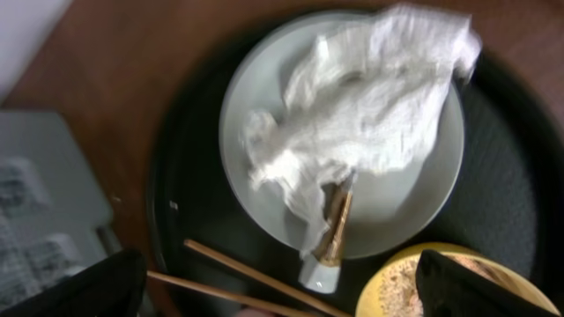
the move, not forward, that aims the claw at the white napkin at column 367, row 89? Use cm. Format: JSON Count left and up as positive. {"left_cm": -5.7, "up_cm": 3.4}
I need to know whether the plate at column 398, row 201 is less than 7 cm from the hand's fingertips. Format: JSON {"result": false}
Measure the sideways offset of the round black tray at column 500, row 218 from the jaws. Use cm. Format: JSON Use signs: + is left. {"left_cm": -15.7}
